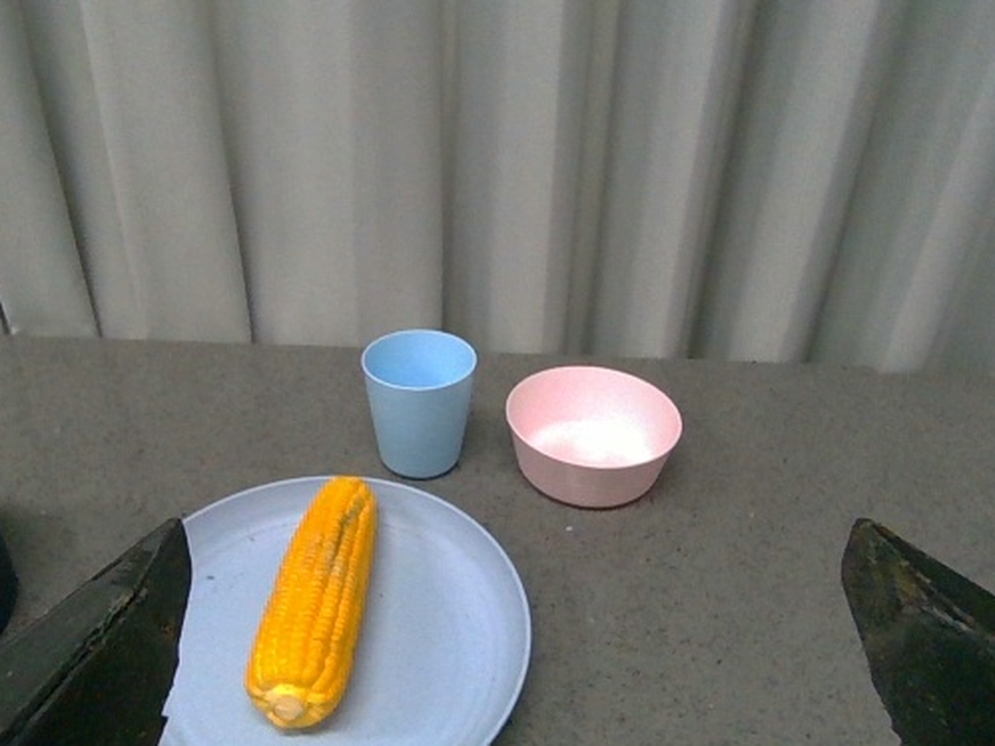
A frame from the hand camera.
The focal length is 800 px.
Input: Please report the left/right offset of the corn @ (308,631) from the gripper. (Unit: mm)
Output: left 70 mm
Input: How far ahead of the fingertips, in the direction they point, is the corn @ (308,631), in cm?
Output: 19 cm
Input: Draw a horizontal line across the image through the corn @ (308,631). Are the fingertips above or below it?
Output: above
